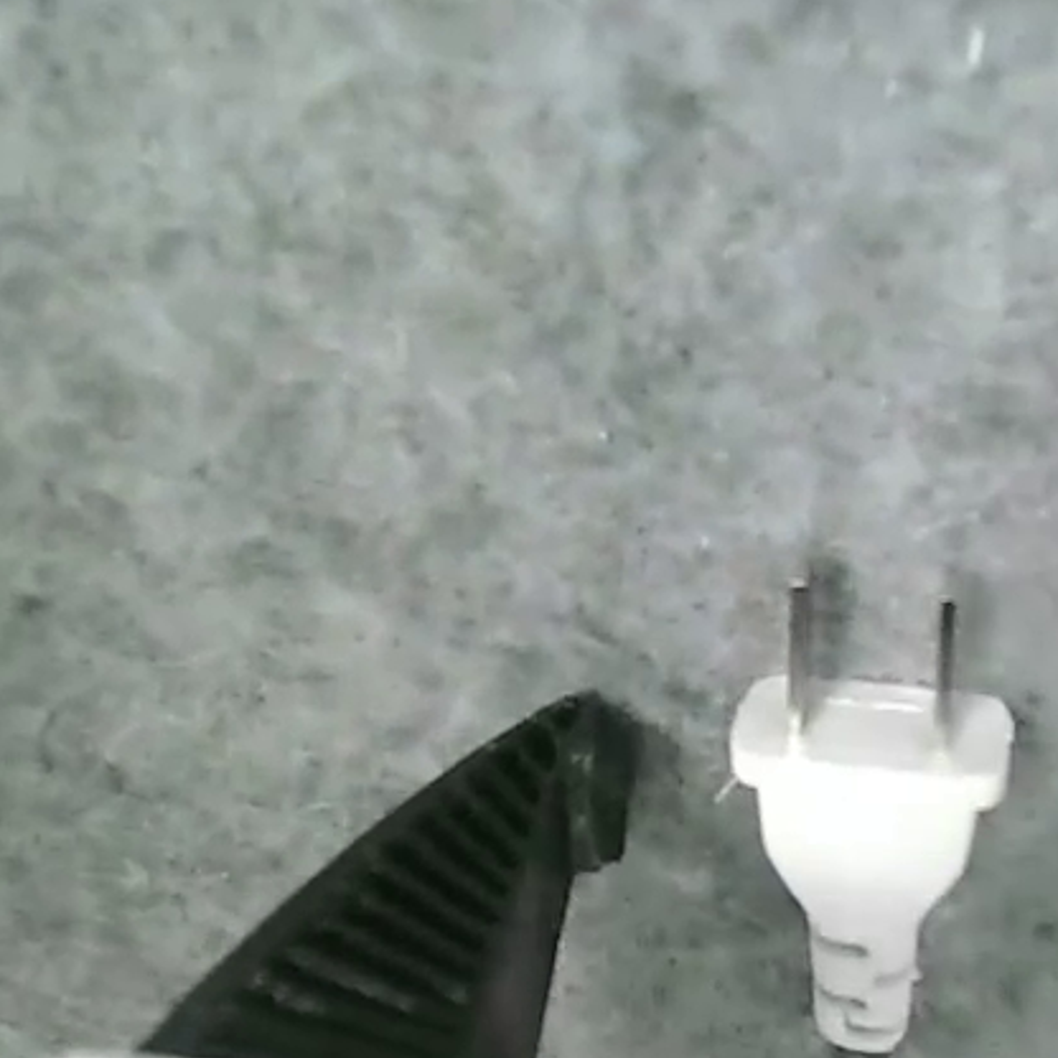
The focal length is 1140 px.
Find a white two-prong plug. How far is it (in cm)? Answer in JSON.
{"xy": [873, 776], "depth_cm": 11.6}
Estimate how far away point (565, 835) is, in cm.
11.3
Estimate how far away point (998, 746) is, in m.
0.116
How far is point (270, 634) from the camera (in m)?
0.127
